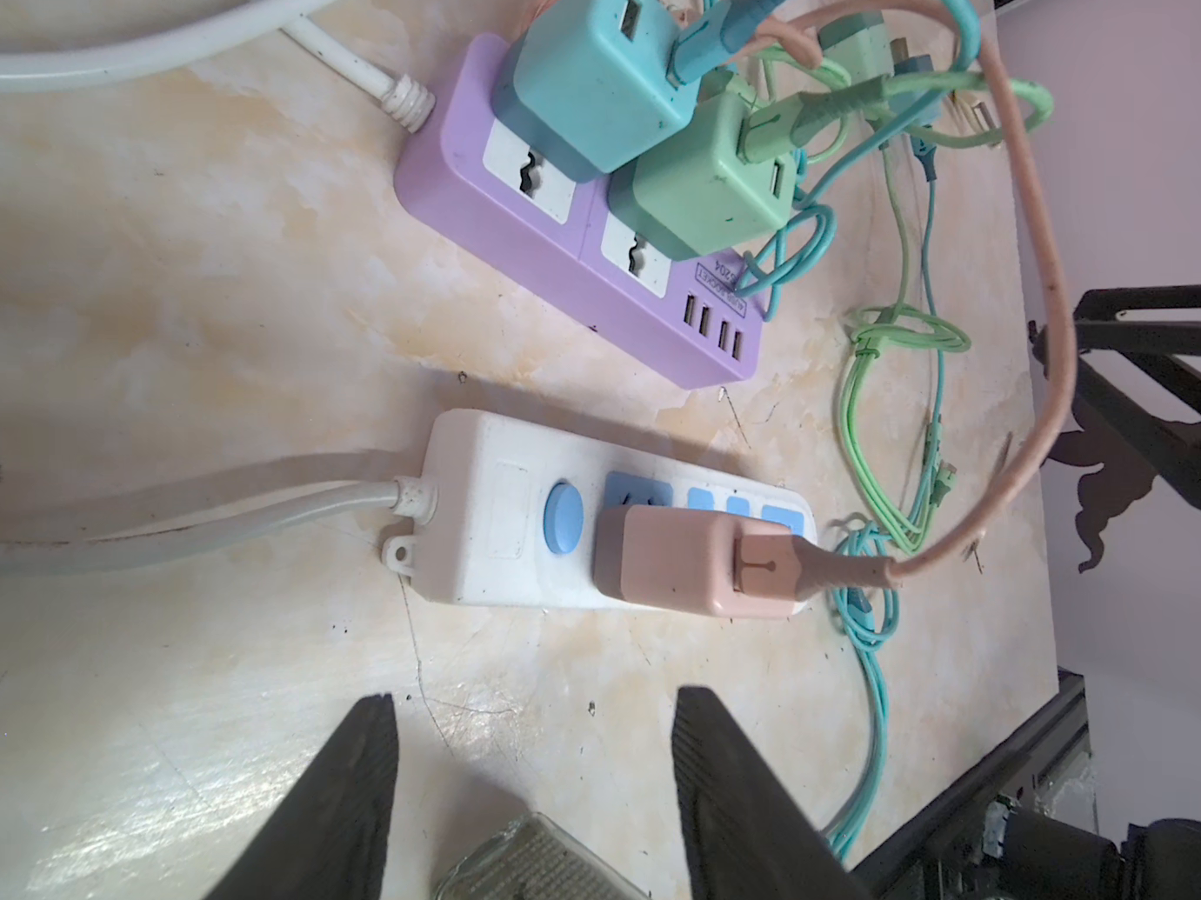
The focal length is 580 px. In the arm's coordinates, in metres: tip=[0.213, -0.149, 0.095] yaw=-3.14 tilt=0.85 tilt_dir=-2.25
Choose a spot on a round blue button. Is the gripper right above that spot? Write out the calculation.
Round blue button: at (562, 516)
Going straight down, the gripper lands at: (341, 629)
Offset right in the picture ≈ 0.054 m
Offset up in the picture ≈ 0.029 m
Picture right, in the arm's axes = (cos(yaw), sin(yaw)) = (cos(-3.14), sin(-3.14)) = (-1.000, -0.002)
Picture up, in the arm's axes = (-sin(yaw), cos(yaw)) = (0.002, -1.000)
Move = offset right × picture right + offset up × picture up = 0.054 × (-1.000, -0.002) + 0.029 × (0.002, -1.000) = (-0.054, -0.029) m
New position = tip + move = (0.213, -0.149) + (-0.054, -0.029) = (0.159, -0.178) m
Distance to move = √((-0.054)² + (-0.029)²) = 0.061 m
Lined up (within 0.02 m)? 0.061 ≥ 0.02, so no
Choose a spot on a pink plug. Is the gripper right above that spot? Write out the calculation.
Pink plug: at (690, 562)
Going straight down, the gripper lands at: (341, 629)
Offset right in the picture ≈ 0.069 m
Offset up in the picture ≈ 0.019 m
Picture right, in the arm's axes = (cos(yaw), sin(yaw)) = (cos(-3.14), sin(-3.14)) = (-1.000, -0.002)
Picture up, in the arm's axes = (-sin(yaw), cos(yaw)) = (0.002, -1.000)
Move = offset right × picture right + offset up × picture up = 0.069 × (-1.000, -0.002) + 0.019 × (0.002, -1.000) = (-0.069, -0.019) m
New position = tip + move = (0.213, -0.149) + (-0.069, -0.019) = (0.144, -0.168) m
Distance to move = √((-0.069)² + (-0.019)²) = 0.072 m
Lined up (within 0.02 m)? 0.072 ≥ 0.02, so no
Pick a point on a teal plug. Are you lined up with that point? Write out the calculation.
Teal plug: at (590, 70)
Going straight down, the gripper lands at: (341, 629)
Offset right in the picture ≈ 0.033 m
Offset up in the picture ≈ 0.135 m
Picture right, in the arm's axes = (cos(yaw), sin(yaw)) = (cos(-3.14), sin(-3.14)) = (-1.000, -0.002)
Picture up, in the arm's axes = (-sin(yaw), cos(yaw)) = (0.002, -1.000)
Move = offset right × picture right + offset up × picture up = 0.033 × (-1.000, -0.002) + 0.135 × (0.002, -1.000) = (-0.033, -0.135) m
New position = tip + move = (0.213, -0.149) + (-0.033, -0.135) = (0.180, -0.284) m
Distance to move = √((-0.033)² + (-0.135)²) = 0.139 m
Lined up (within 0.02 m)? 0.139 ≥ 0.02, so no
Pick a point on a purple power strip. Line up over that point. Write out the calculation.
Purple power strip: at (501, 205)
Going straight down, the gripper lands at: (341, 629)
Offset right in the picture ≈ 0.031 m
Offset up in the picture ≈ 0.115 m
Picture right, in the arm's axes = (cos(yaw), sin(yaw)) = (cos(-3.14), sin(-3.14)) = (-1.000, -0.002)
Picture up, in the arm's axes = (-sin(yaw), cos(yaw)) = (0.002, -1.000)
Move = offset right × picture right + offset up × picture up = 0.031 × (-1.000, -0.002) + 0.115 × (0.002, -1.000) = (-0.031, -0.115) m
New position = tip + move = (0.213, -0.149) + (-0.031, -0.115) = (0.182, -0.264) m
Distance to move = √((-0.031)² + (-0.115)²) = 0.119 m
Lined up before moving (within 0.02 m)? 0.119 ≥ 0.02, so no
